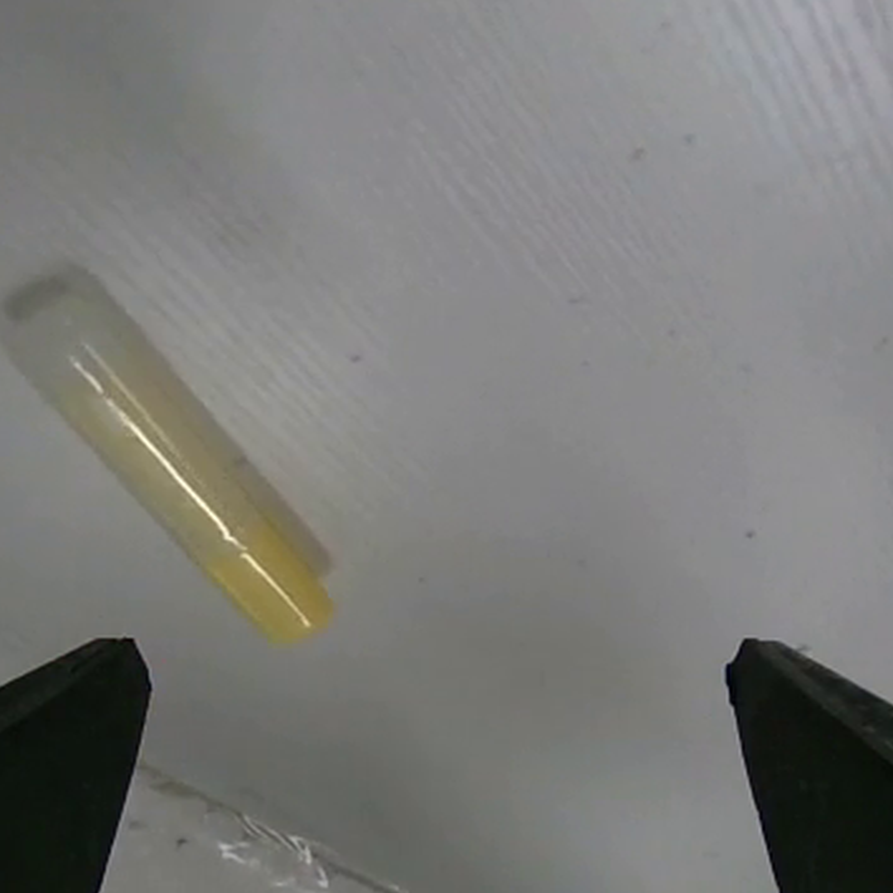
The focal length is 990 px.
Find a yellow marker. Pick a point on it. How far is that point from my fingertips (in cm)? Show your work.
Where the fingertips would meet: pixel (437, 659), depth ~ 14.9 cm
Yellow marker: pixel (69, 336), depth ~ 23.3 cm
Forward = object depth - fingertip depth = 23.3 - 14.9 = 8.4 cm
Right of the fingertips ~ -9.1 cm
Down from the fingertips ~ -6.7 cm
Straight-line distance = sqrt(forward**2 + right**2 + down**2) = sqrt(8.4**2 + (-9.1)**2 + (-6.7)**2) = 14.1 cm
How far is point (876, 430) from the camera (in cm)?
30.0
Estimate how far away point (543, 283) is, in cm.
24.7
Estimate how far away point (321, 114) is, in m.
0.211
